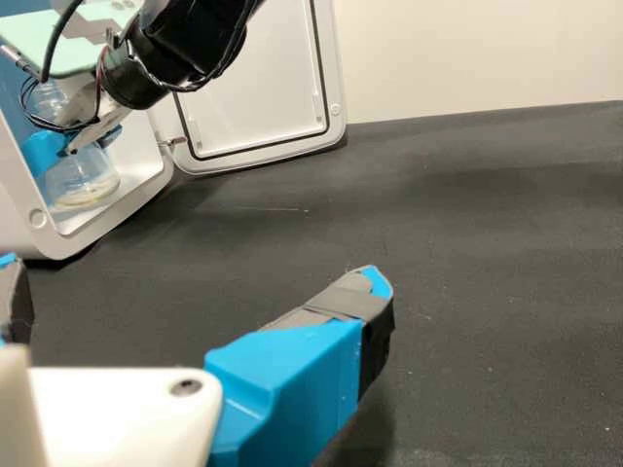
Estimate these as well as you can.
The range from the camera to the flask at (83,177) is 0.601 meters.
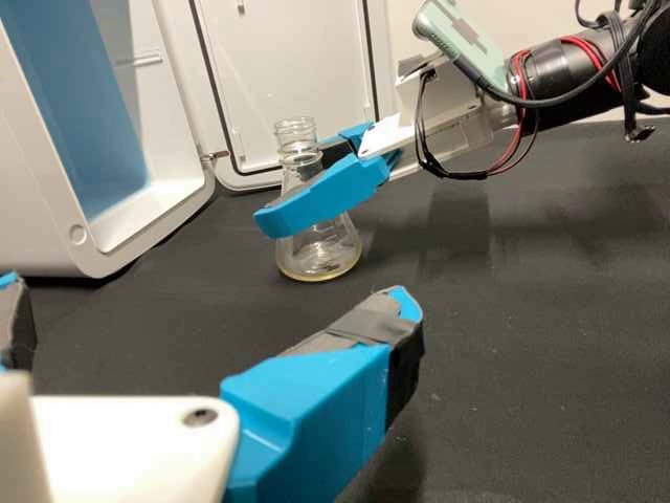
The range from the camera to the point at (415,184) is 0.589 meters.
